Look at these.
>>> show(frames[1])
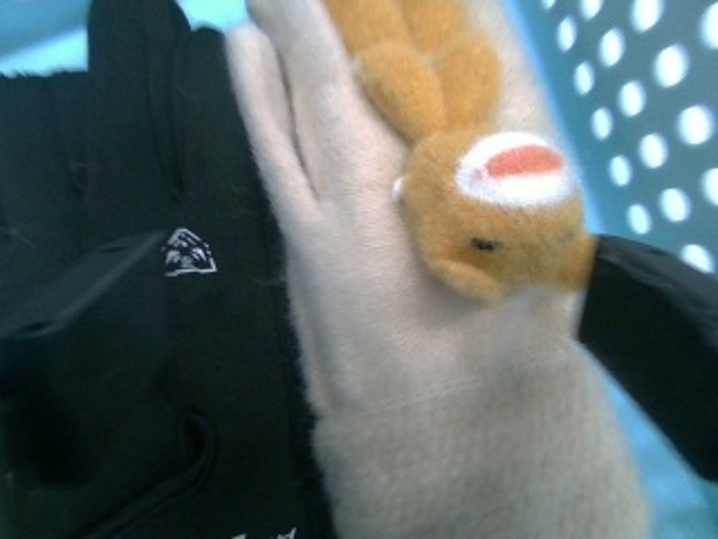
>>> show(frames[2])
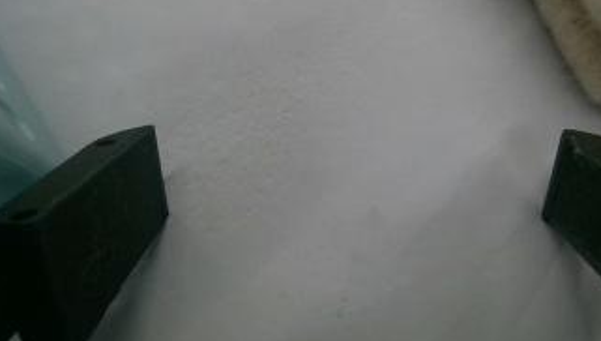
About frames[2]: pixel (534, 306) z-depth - 87 millimeters
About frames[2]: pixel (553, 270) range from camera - 89 millimeters
